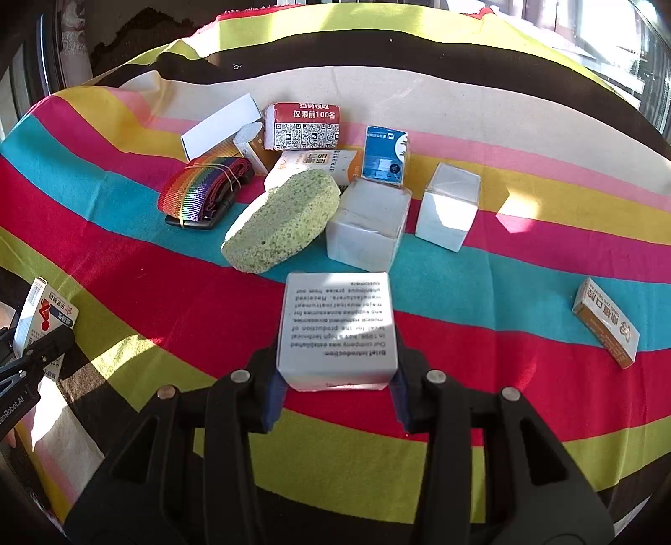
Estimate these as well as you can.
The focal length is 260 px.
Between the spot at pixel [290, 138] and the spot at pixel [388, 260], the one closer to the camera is the spot at pixel [388, 260].
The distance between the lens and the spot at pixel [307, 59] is eight inches.
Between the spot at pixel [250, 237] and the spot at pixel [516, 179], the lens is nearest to the spot at pixel [250, 237].
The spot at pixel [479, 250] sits six inches from the camera.
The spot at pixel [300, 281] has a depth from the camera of four inches.
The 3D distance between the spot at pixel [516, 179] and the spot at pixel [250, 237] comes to nine inches.
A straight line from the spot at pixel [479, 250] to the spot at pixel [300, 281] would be five inches long.
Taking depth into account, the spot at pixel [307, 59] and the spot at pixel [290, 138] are five inches apart.
